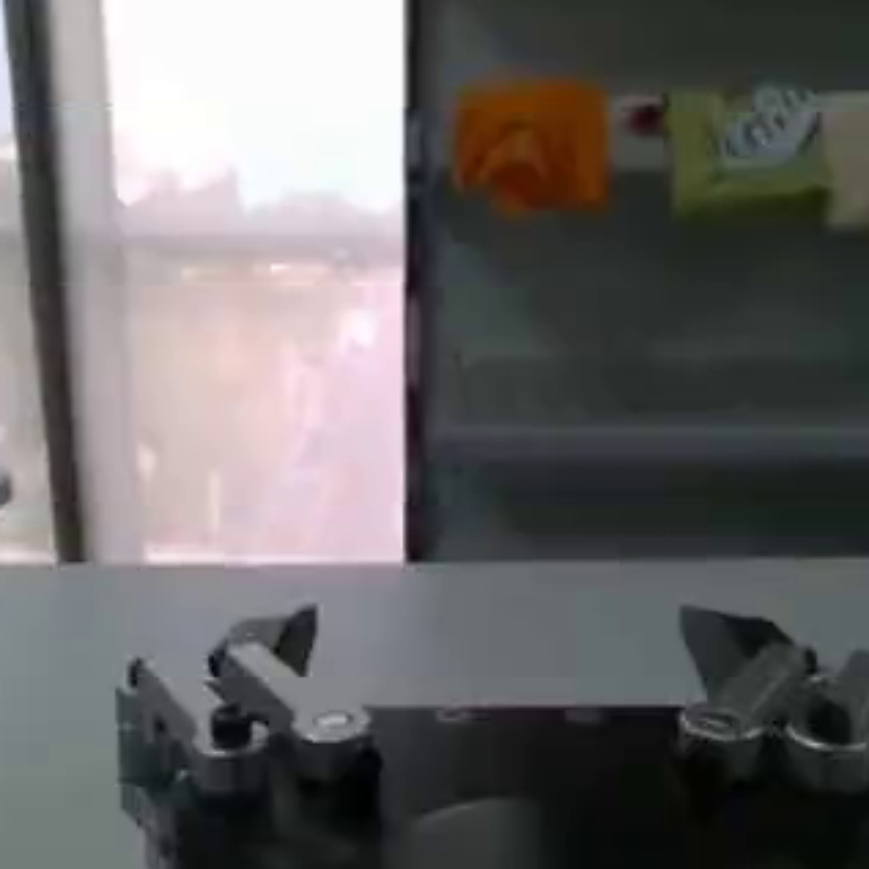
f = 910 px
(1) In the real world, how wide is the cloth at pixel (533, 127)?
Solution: The physical width of the cloth at pixel (533, 127) comes out to 18.0 centimetres.
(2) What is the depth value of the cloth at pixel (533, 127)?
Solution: The distance between the camera and the cloth at pixel (533, 127) comes out to 106.2 centimetres.
